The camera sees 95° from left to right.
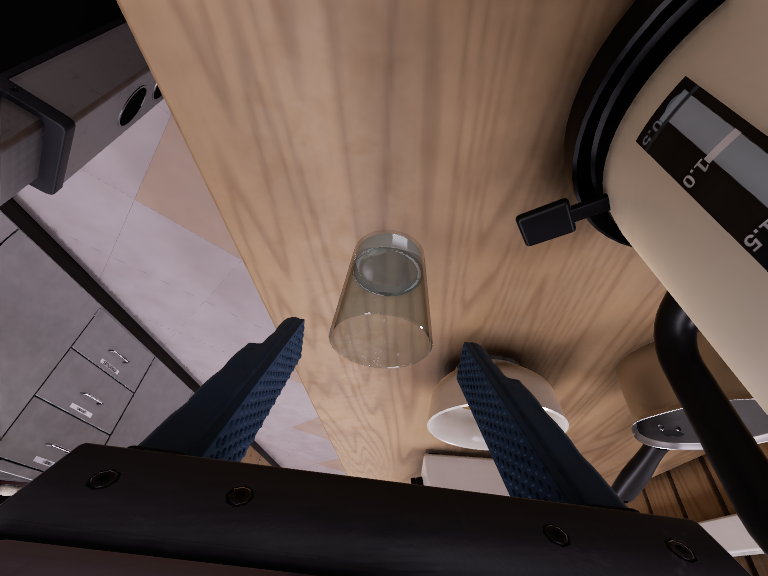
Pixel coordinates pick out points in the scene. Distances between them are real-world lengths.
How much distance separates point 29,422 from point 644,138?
2.115 meters

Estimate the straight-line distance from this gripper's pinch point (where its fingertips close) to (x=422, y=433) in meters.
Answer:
0.481

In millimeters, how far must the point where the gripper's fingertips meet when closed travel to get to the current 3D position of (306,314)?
185

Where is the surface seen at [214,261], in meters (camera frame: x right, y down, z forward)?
(-0.773, -0.121, 1.597)

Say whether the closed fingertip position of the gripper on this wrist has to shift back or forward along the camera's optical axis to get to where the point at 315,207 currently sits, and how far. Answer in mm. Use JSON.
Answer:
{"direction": "forward", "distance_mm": 58}

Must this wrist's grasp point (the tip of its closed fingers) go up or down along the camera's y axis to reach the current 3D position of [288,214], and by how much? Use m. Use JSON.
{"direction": "up", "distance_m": 0.093}

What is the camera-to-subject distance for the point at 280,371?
15.8 cm

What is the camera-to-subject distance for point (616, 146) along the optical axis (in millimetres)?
173

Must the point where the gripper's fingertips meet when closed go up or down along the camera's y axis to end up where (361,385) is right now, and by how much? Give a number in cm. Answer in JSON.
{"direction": "down", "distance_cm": 10.2}

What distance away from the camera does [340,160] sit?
0.763 ft

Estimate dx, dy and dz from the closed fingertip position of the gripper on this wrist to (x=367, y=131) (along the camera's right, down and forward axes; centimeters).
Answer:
(-0.9, -13.3, 1.1)

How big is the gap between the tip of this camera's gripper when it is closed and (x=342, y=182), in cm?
12.0

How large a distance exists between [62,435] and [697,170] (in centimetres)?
224.0

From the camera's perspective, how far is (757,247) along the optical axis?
0.108m

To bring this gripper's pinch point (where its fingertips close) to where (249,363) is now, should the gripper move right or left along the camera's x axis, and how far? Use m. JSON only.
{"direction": "left", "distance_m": 0.051}

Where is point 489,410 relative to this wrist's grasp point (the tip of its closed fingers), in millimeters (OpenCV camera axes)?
(46, 16, -56)

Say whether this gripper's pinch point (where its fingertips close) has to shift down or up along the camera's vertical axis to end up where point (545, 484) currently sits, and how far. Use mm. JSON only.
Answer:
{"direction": "down", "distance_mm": 21}

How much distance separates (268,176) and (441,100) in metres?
0.127

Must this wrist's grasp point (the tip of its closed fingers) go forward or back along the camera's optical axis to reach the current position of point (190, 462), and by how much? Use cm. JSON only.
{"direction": "back", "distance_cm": 13.6}

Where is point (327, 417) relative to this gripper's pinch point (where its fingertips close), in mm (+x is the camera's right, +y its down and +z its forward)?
(-96, 187, 397)
